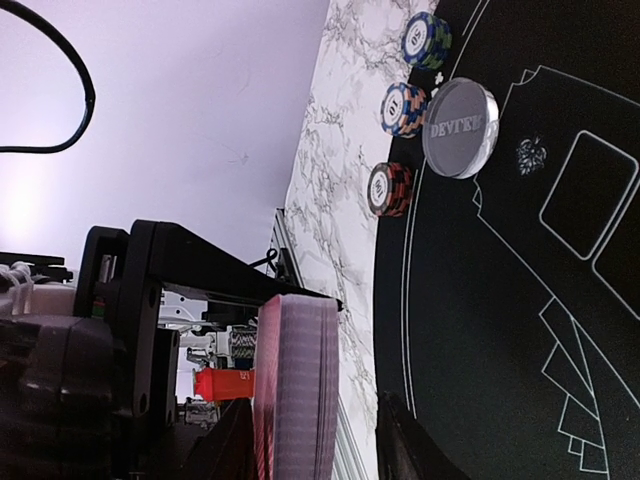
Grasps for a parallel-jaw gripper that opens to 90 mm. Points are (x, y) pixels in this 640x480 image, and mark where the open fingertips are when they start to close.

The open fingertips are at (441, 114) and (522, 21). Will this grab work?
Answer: No

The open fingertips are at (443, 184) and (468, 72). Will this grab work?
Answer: Yes

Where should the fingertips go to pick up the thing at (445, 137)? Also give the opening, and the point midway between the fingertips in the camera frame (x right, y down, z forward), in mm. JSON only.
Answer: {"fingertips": [[444, 192], [476, 65]], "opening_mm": 81, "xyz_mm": [89, -64, 184]}

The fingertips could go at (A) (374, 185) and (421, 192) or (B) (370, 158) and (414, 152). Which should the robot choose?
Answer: A

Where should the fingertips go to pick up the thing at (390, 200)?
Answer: [[389, 229], [399, 151]]

